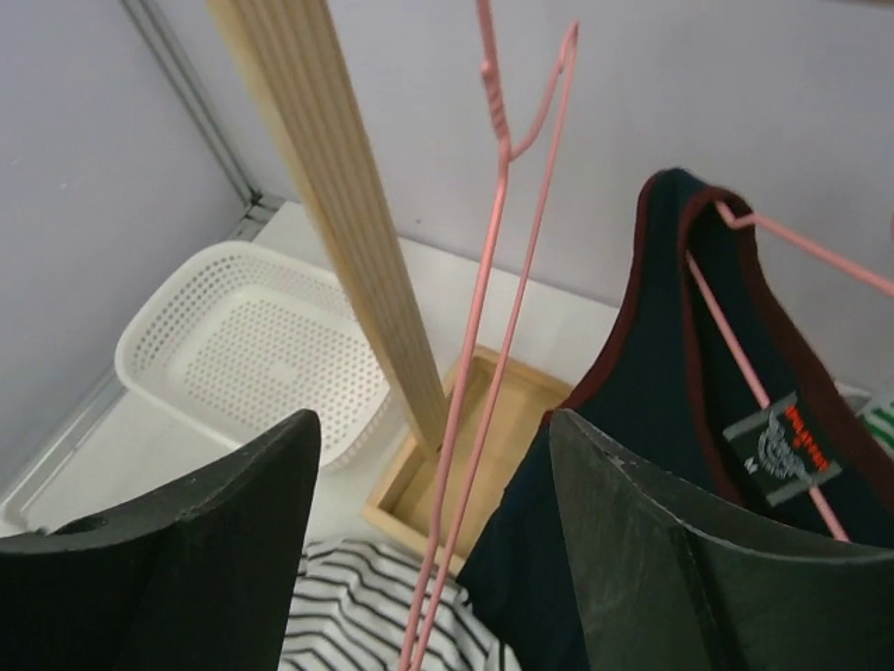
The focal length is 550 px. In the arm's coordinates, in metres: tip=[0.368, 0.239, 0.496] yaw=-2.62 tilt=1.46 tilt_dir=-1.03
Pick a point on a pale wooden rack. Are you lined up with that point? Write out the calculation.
Pale wooden rack: at (349, 210)
Going straight down, the gripper lands at: (492, 614)
Offset right in the image ≈ -0.058 m
Offset up in the image ≈ 0.159 m
Image right, in the arm's axes = (cos(yaw), sin(yaw)) = (cos(-2.62), sin(-2.62)) = (-0.867, -0.498)
Image up, in the arm's axes = (-sin(yaw), cos(yaw)) = (0.498, -0.867)
Move = offset right × image right + offset up × image up = -0.058 × (-0.867, -0.498) + 0.159 × (0.498, -0.867) = (0.129, -0.109) m
New position = tip + move = (0.368, 0.239) + (0.129, -0.109) = (0.497, 0.130) m
Distance to move = √(0.129² + (-0.109)²) = 0.169 m
Lined up (within 0.02 m)? 0.169 ≥ 0.02, so no
